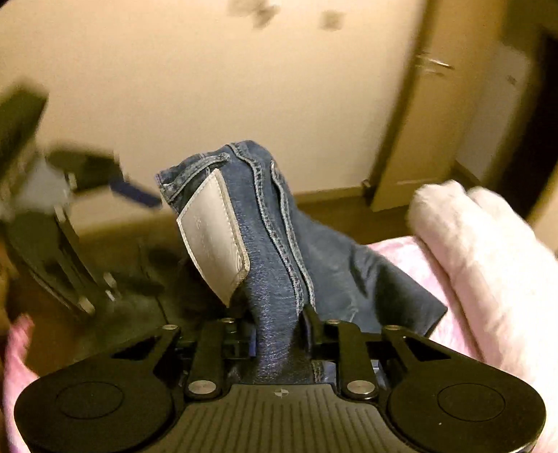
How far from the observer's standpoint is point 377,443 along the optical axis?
36 millimetres

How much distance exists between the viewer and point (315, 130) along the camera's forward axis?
1118 millimetres

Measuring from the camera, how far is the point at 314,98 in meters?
1.013

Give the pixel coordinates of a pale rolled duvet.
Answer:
(498, 283)

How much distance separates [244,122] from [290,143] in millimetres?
231

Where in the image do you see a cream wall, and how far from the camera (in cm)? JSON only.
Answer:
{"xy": [209, 84], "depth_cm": 84.3}

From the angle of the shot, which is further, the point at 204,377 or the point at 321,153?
the point at 321,153

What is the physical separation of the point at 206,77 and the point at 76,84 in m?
0.476

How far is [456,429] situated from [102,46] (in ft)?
3.414

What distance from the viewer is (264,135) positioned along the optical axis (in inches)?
41.94

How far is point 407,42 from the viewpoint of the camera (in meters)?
0.934

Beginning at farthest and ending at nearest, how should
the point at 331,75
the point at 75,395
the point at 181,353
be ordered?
the point at 331,75 > the point at 181,353 > the point at 75,395

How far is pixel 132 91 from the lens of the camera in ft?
2.450

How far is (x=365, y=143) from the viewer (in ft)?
4.083

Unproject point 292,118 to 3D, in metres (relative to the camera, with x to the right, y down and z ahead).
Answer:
(0.056, -0.448, 1.048)

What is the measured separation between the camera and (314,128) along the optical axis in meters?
1.113

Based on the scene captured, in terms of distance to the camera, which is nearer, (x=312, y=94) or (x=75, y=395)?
(x=75, y=395)

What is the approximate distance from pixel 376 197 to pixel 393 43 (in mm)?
780

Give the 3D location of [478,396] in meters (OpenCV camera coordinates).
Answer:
(0.049, 0.040, 0.041)
